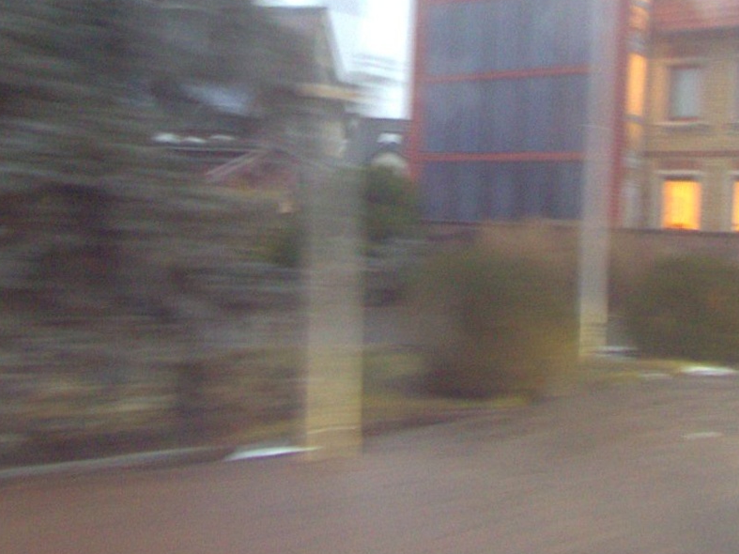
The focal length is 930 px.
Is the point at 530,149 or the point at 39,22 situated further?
the point at 530,149

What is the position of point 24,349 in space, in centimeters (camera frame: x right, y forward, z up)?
(-264, 700, -54)

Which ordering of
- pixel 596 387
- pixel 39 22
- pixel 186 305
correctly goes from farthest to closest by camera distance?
pixel 186 305, pixel 596 387, pixel 39 22

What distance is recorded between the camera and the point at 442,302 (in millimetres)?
8392

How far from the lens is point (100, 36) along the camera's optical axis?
304 inches

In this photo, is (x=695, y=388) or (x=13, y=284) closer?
(x=13, y=284)

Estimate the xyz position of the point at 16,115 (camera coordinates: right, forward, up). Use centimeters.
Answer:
(-255, 657, 113)

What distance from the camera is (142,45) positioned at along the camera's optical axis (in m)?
7.66

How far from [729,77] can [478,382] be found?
65.7ft

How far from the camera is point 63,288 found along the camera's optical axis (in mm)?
7617

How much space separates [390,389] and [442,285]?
3.35ft

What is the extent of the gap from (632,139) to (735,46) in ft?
11.3

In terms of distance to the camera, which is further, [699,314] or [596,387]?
[699,314]

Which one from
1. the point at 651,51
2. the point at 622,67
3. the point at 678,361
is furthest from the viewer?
the point at 651,51

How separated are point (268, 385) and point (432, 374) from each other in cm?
166

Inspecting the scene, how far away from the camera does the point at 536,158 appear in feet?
84.0

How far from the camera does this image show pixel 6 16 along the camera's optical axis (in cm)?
601

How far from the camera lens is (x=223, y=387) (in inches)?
281

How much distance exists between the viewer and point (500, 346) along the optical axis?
8031 mm

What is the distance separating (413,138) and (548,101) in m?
4.29

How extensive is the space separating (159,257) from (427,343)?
245 cm

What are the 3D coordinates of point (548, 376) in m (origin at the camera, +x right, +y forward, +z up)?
(1.52, 8.11, -0.81)

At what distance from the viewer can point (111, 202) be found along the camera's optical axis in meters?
6.78
